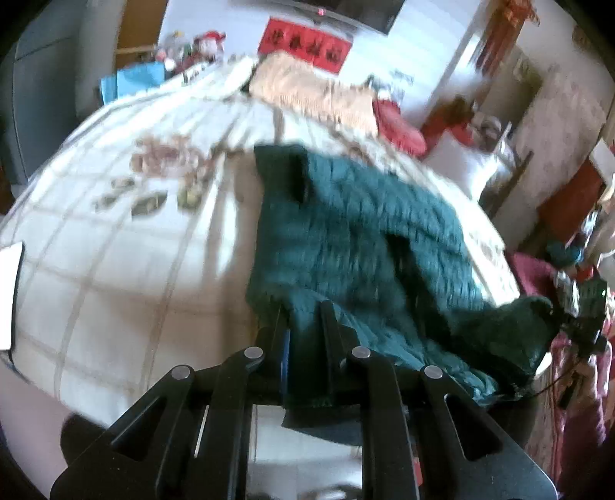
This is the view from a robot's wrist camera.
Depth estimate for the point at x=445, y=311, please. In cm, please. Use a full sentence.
Measured from the camera, the point at x=445, y=311 is 29.5cm away.
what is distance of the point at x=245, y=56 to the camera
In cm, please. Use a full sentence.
The camera is separated from the point at x=245, y=56 by 83.4cm.
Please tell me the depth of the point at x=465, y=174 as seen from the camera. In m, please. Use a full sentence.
In this image, the depth of the point at x=465, y=174 is roughly 0.906m.
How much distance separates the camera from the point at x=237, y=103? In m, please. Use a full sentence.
From the lens, the point at x=237, y=103 is about 0.662m away.
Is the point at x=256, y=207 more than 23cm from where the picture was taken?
Yep.
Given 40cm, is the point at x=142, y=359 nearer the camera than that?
Yep.
